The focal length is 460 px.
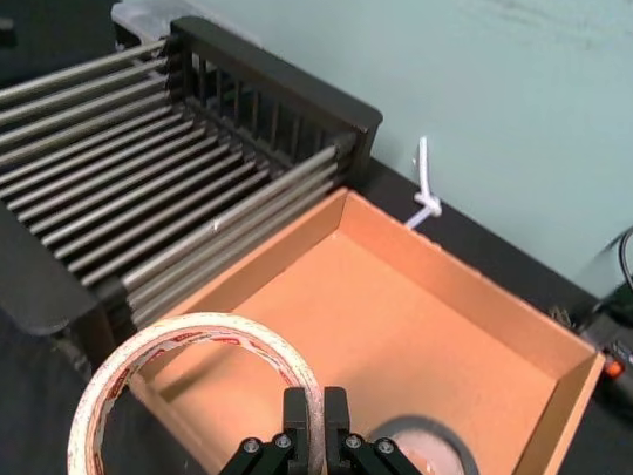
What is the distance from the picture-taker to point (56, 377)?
259mm

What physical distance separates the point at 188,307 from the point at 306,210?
11.9 centimetres

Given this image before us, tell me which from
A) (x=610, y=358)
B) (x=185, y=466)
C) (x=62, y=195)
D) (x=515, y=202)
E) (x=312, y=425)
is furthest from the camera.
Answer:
(x=515, y=202)

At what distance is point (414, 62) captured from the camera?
0.385 metres

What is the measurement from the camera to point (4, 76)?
0.464 meters

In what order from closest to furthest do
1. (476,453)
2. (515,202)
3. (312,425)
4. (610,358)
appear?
(312,425), (476,453), (610,358), (515,202)

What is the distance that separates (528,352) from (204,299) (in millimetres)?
216

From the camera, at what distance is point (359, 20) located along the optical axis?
0.399 metres

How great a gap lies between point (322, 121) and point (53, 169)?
215 millimetres

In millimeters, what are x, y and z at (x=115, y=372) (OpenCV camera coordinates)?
(-80, 53, 177)

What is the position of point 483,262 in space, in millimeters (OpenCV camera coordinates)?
(134, 20, 376)

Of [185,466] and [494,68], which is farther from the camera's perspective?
[494,68]

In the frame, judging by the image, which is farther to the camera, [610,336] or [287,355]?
[610,336]

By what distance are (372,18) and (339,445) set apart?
0.348m

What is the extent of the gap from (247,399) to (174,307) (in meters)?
0.069

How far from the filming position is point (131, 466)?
23.2 cm

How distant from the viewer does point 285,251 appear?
32.4cm

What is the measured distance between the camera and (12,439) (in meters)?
0.232

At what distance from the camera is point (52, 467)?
0.225 m

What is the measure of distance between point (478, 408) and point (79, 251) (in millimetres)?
286

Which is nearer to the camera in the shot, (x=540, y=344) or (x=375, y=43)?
(x=540, y=344)

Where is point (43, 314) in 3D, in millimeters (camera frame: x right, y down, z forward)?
(-117, 33, 191)

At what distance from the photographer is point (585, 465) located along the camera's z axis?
270mm
